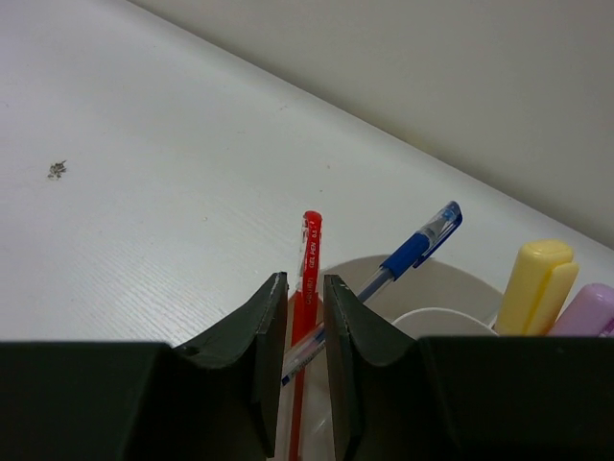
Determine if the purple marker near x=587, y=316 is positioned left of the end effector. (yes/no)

No

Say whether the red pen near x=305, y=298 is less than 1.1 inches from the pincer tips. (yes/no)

Yes

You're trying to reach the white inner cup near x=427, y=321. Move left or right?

Right

